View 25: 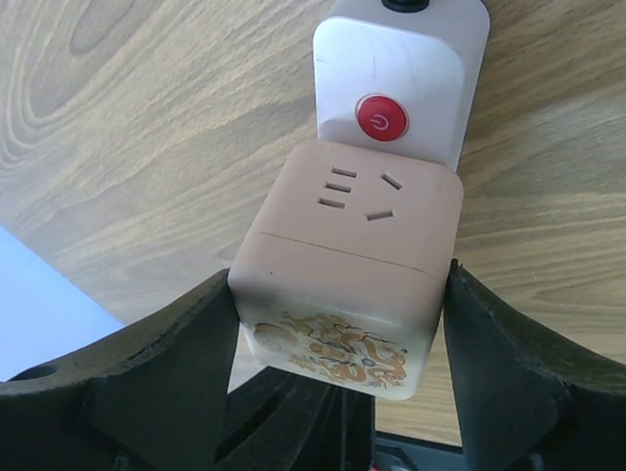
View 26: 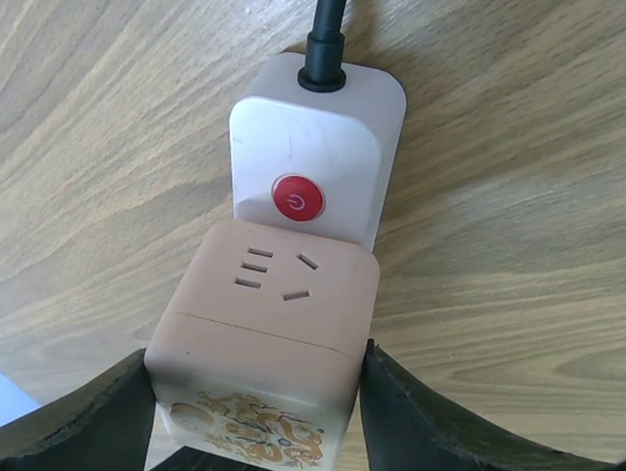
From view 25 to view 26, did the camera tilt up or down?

Up

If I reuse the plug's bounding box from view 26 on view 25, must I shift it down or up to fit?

Up

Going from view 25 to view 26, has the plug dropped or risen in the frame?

Dropped

